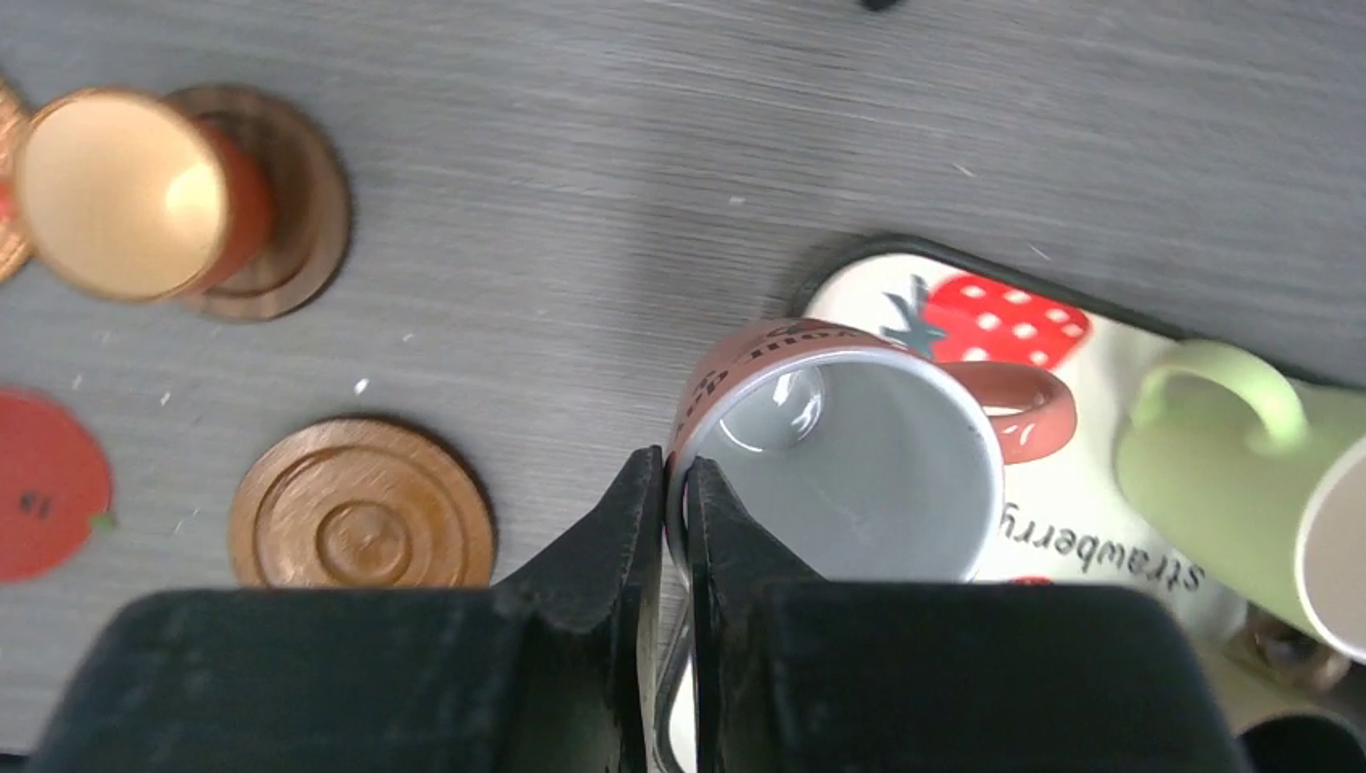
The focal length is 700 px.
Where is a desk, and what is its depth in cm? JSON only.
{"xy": [645, 194], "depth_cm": 28.2}
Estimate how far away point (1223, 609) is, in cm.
32.9
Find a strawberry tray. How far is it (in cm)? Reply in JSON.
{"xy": [1110, 367], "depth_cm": 30.1}
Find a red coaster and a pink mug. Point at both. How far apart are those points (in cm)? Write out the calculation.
Red coaster: pixel (39, 485), depth ≈ 28.9 cm
Pink mug: pixel (854, 467), depth ≈ 17.9 cm
Gap across the image ≈ 31.5 cm
Depth gap = 28.9 − 17.9 = 11.0 cm
Distance = √(gap across the image² + depth gap²) = √(31.5² + 11.0²) = 33.4 cm
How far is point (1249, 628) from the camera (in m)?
0.279
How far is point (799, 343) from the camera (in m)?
0.138
